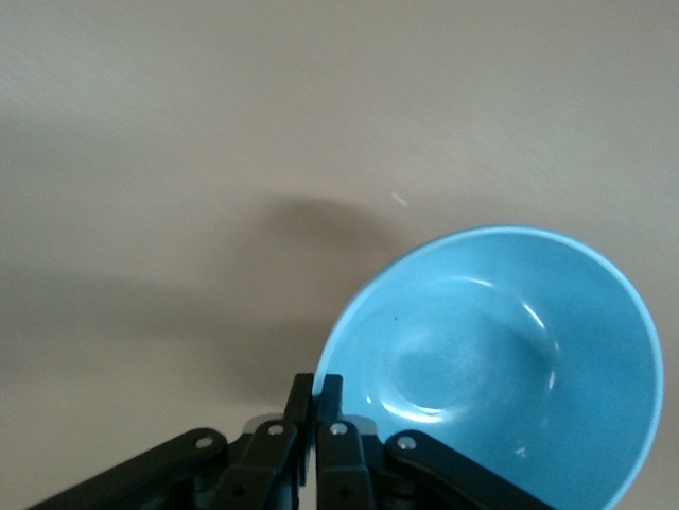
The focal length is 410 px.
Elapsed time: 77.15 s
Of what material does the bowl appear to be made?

The bowl appears to be made of smooth, glossy plastic.

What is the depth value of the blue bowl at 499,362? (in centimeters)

17.6

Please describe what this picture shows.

A black gripper is holding the rim of an empty light blue bowl above a plain, pale surface on which soft shadows are visible.

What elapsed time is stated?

The stated elapsed time is 77.15 seconds.

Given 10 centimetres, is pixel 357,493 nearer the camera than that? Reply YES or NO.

YES

